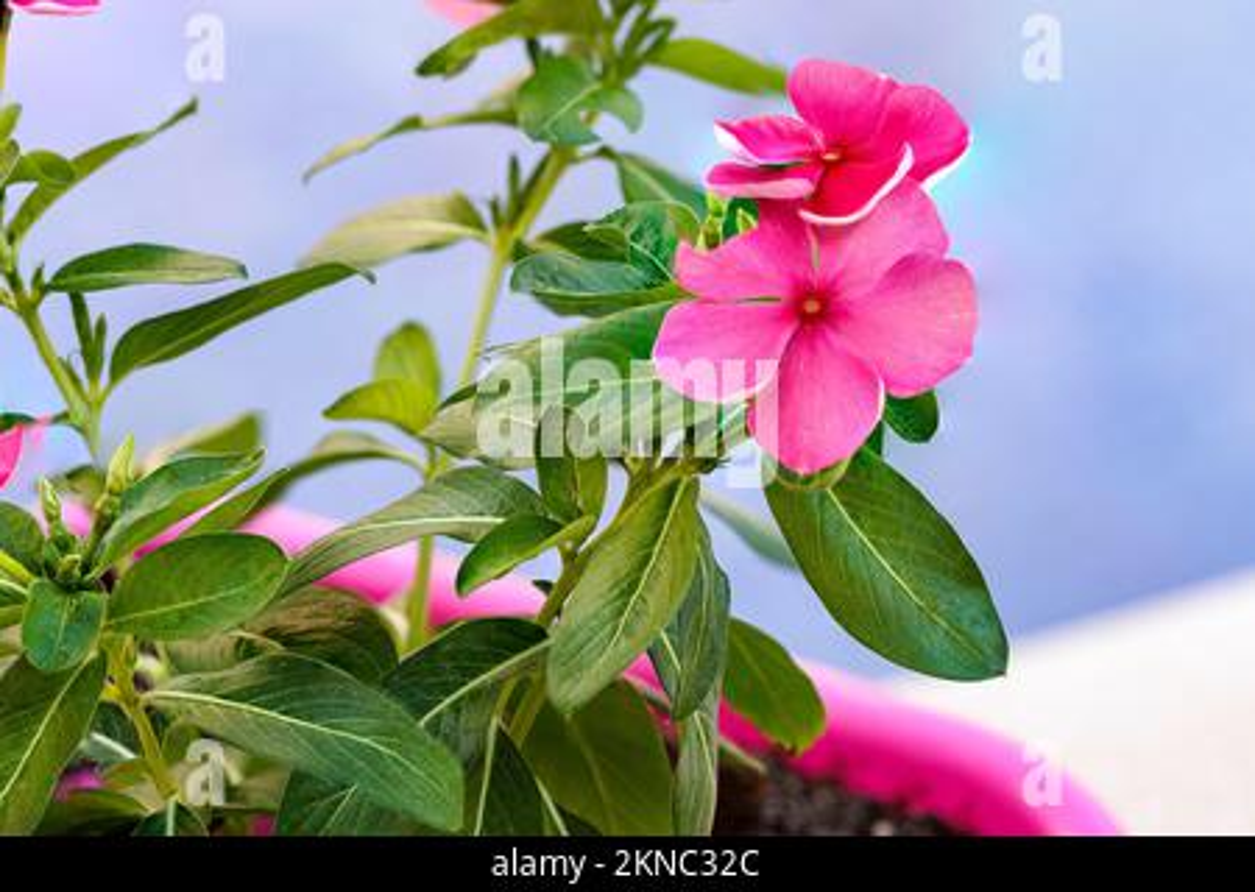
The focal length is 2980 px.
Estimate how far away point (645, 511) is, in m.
0.433
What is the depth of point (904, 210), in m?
0.402
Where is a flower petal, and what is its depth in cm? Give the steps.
Position in the image: (818, 402)
Opposite edges: (787, 466), (843, 349)
Apparent size = √((843 − 787)² + (466 − 349)²) = 130 px
Actual size ≈ 1.8 cm
Depth = focal length × actual size / apparent size = 2980 × 1.8 / 130 = 41.3 cm
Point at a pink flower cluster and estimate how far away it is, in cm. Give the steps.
Position in the image: (826, 268)
Opposite edges: (773, 455), (882, 76)
Apparent size = √((882 − 773)² + (455 − 76)²) = 394 px
Actual size ≈ 5.4 cm
Depth = focal length × actual size / apparent size = 2980 × 5.4 / 394 = 40.8 cm
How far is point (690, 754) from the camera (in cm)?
46.7
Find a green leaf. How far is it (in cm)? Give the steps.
Position in the image: (324, 731)
Opposite edges: (185, 675), (461, 787)
Apparent size = √((461 − 185)² + (787 − 675)²) = 298 px
Actual size ≈ 4.4 cm
Depth = focal length × actual size / apparent size = 2980 × 4.4 / 298 = 44.0 cm
